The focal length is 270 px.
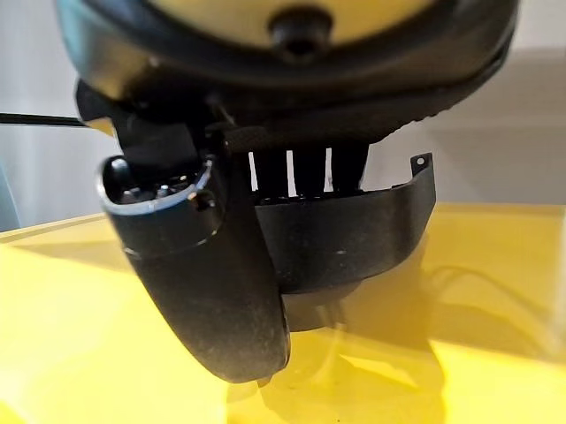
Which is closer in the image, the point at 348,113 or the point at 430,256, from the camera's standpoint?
the point at 348,113

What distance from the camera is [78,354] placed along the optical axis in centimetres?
13.9

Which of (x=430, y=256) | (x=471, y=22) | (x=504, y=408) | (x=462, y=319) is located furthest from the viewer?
(x=430, y=256)

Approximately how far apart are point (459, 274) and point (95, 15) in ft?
0.67

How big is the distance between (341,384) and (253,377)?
0.04 metres

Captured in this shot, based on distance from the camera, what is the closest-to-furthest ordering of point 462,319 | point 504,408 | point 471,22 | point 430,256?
point 471,22 < point 504,408 < point 462,319 < point 430,256

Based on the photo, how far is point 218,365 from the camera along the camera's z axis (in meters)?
0.08

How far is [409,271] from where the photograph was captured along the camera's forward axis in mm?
177

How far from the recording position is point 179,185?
62 mm

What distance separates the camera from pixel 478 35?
0.164 ft

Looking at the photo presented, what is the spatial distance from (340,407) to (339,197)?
0.247ft

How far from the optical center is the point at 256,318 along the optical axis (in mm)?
75

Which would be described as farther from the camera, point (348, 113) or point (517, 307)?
point (517, 307)

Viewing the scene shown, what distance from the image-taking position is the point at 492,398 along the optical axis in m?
0.09

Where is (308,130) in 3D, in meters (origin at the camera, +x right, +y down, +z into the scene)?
(0.007, -0.025, 0.072)

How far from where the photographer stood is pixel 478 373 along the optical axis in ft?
0.38

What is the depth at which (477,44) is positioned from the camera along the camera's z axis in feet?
0.17

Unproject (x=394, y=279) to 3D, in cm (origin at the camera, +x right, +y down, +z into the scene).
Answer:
(7.0, 3.7, 16.9)

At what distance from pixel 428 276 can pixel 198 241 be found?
0.14m

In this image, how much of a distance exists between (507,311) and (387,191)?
0.11 m

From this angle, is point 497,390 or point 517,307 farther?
point 517,307

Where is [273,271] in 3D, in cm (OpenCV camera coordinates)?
(-0.3, 1.5, 7.9)

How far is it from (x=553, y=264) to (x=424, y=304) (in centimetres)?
10.0
